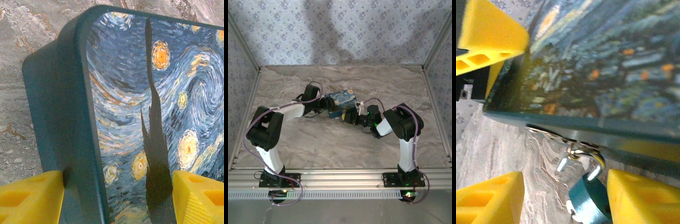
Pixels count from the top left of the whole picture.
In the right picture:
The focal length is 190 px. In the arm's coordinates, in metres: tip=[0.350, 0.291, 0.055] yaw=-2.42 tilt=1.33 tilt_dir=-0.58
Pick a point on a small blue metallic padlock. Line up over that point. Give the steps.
Small blue metallic padlock: pixel (587, 201)
Spot straight below the gripper: (587, 187)
Gap right in the picture ≈ 0.000 m
Gap up in the picture ≈ -0.006 m
Picture right, in the arm's axes = (cos(yaw), sin(yaw)) = (cos(-2.42), sin(-2.42)) = (-0.751, -0.661)
Picture up, in the arm's axes = (-sin(yaw), cos(yaw)) = (0.661, -0.751)
Move = gap right × picture right + gap up × picture up = 0.000 × (-0.751, -0.661) + (-0.006) × (0.661, -0.751) = (-0.004, 0.005) m
New position = tip + move = (0.350, 0.291) + (-0.004, 0.005) = (0.346, 0.296) m
Length of the move = √((-0.004)² + 0.005²) = 0.006 m
Already lined up (within 0.02 m)? 0.006 < 0.02, so yes
